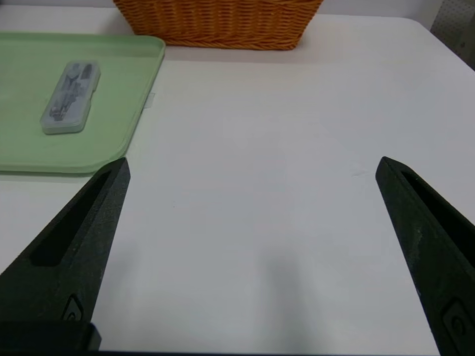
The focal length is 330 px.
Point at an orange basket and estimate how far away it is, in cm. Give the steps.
Location: (221, 22)
Edges: (129, 25), (307, 25)
Size in the image = 307 - 129 = 178 px
Actual size: about 23.3 cm
Distance from the camera = focal length * actual size / size in the image = 330 * 23.3 / 178 = 43.2 cm
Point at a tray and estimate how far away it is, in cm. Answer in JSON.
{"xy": [111, 145], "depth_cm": 28.6}
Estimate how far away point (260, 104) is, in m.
0.341
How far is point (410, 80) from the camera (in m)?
0.389
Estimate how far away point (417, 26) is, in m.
0.522
